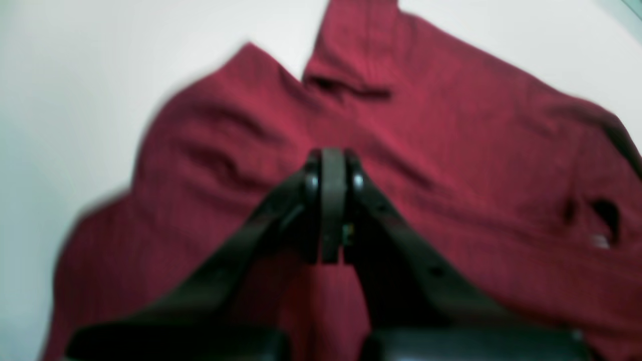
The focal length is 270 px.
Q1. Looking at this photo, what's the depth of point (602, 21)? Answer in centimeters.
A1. 26.1

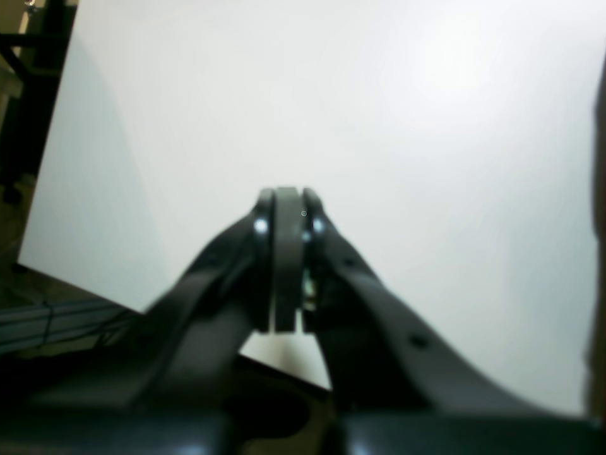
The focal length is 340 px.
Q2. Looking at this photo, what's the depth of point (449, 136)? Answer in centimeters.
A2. 17.2

